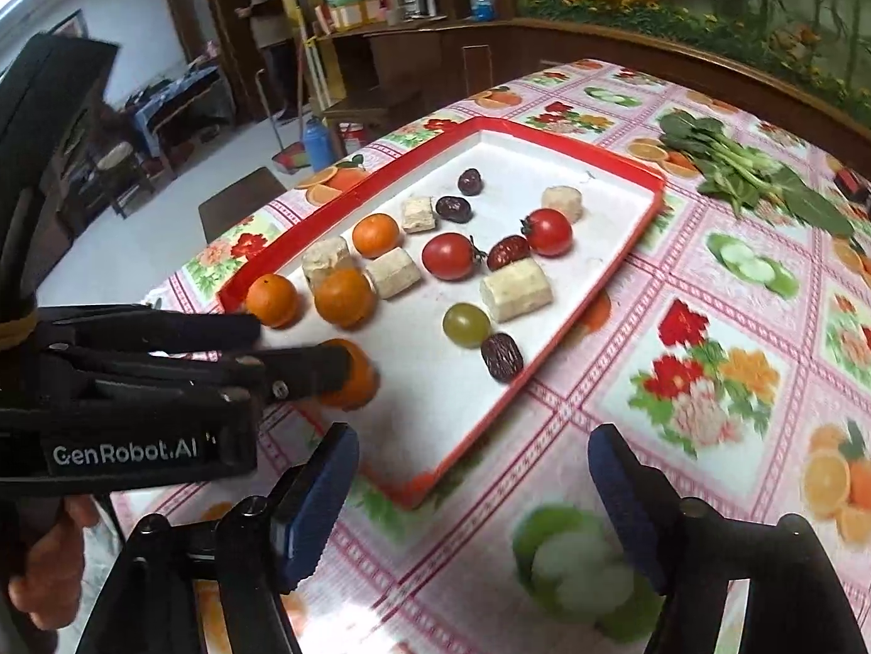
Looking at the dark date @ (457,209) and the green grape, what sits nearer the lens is the green grape.
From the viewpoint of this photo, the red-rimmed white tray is 20 cm away.
